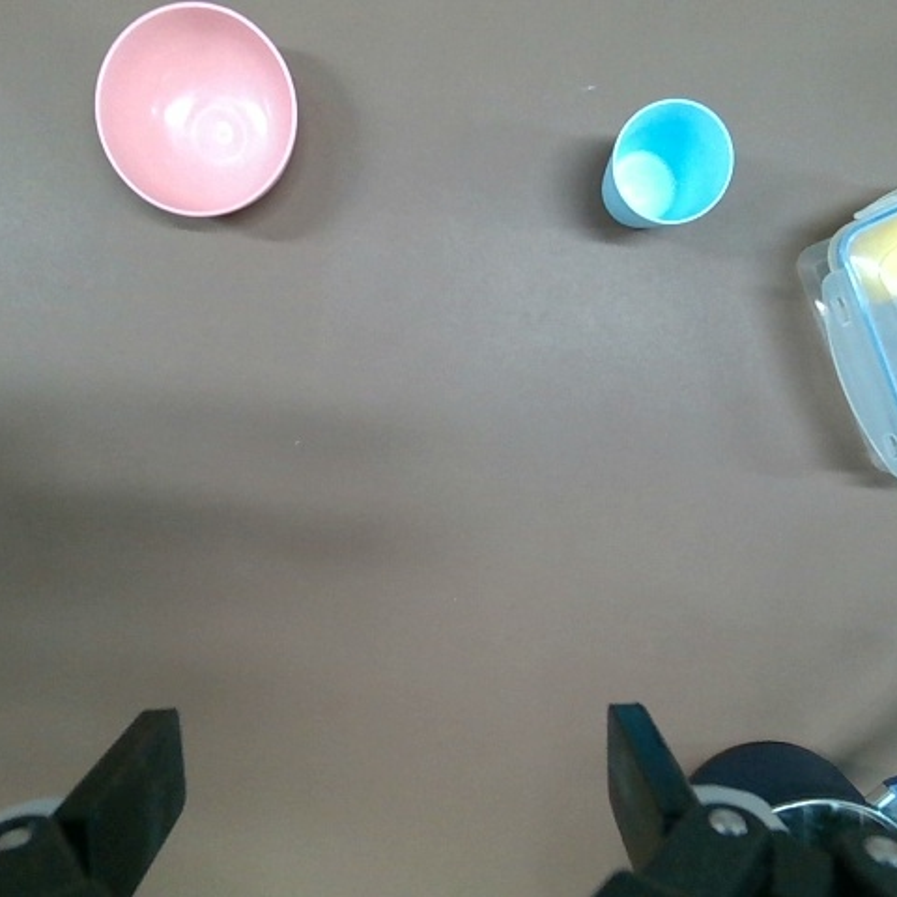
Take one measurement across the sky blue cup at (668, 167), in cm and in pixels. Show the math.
Real span ≈ 8.5 cm
Endpoints: (668, 99), (668, 225)
Span in pixels = 225 - 99 = 126 px
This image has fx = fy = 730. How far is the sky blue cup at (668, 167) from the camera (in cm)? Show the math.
Depth = focal length · real span / span in pixels = 730 · 8.5 / 126 = 49.2 cm
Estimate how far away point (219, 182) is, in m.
0.523
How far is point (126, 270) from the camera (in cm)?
54.3
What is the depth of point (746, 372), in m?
0.555
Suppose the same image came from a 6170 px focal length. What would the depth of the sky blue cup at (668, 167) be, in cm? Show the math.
Depth = focal length · real span / span in pixels = 6170 · 8.5 / 126 = 416.2 cm
